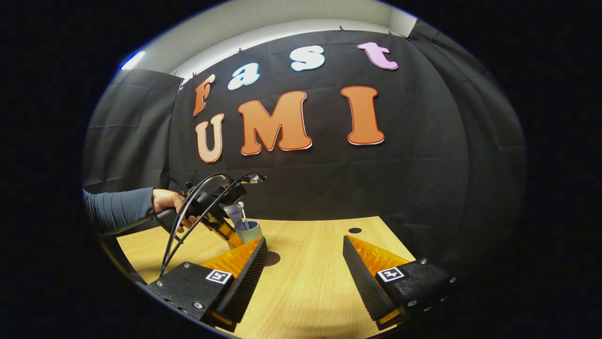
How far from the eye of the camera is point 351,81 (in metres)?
0.490

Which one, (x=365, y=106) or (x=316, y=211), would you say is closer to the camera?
(x=365, y=106)

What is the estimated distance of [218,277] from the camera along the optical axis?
0.218ft

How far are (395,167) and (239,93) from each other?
0.853 m

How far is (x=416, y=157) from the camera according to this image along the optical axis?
0.498m

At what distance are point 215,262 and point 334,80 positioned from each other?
0.738 m

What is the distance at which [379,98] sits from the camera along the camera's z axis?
47.8 cm

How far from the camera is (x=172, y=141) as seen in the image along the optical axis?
82.1cm

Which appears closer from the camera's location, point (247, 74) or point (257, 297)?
point (257, 297)

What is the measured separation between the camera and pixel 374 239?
45.4 cm

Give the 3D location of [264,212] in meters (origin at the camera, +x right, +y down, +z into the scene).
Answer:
(-0.172, 0.166, 0.775)

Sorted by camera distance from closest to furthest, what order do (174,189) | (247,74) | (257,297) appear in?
(257,297)
(247,74)
(174,189)

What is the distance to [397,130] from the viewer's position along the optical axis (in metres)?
0.496

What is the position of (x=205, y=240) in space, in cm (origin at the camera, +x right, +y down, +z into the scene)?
(-41.3, 28.7, 55.7)

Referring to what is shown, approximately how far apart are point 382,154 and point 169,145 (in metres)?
1.352

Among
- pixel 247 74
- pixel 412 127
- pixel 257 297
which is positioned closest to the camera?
pixel 257 297

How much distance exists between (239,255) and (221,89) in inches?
38.74

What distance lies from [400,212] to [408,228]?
11.9 cm

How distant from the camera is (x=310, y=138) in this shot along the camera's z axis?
60.9 cm

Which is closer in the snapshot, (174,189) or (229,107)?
(229,107)

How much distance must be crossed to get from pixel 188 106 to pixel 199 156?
0.477m

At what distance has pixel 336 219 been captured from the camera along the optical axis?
26.80 inches

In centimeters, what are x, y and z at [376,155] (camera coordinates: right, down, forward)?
(31.0, -13.1, 55.3)
